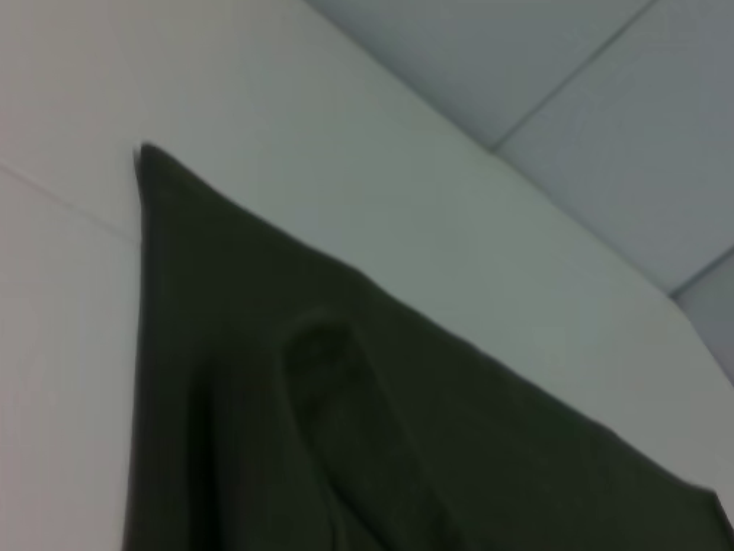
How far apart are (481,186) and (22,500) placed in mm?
726

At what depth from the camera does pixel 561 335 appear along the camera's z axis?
0.74 meters

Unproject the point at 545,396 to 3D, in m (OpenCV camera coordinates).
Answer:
(0.120, 0.081, 0.598)

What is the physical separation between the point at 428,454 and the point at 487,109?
697mm

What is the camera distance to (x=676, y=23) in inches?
39.92

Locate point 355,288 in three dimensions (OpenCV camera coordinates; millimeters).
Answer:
(-7, 7, 494)

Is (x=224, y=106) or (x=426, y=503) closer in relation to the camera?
(x=426, y=503)

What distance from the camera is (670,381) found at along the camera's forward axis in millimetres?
908

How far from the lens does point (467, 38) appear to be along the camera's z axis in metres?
0.99

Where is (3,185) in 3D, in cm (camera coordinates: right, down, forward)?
(-13.5, -3.4, 33.0)

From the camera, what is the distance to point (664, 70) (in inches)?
41.22

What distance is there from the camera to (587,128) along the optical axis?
1.08 metres

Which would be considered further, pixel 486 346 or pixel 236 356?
pixel 486 346

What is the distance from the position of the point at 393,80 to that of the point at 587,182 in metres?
0.31

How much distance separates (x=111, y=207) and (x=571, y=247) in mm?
740

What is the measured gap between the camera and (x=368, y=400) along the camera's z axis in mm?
334

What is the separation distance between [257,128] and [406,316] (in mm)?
157

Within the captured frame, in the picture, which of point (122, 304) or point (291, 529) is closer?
point (291, 529)

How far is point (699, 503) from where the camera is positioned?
0.68 meters

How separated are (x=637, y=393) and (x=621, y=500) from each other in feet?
0.77

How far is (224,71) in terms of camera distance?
0.59 m

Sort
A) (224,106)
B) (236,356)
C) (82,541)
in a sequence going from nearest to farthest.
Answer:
1. (82,541)
2. (236,356)
3. (224,106)

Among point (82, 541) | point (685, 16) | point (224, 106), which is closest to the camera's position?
point (82, 541)
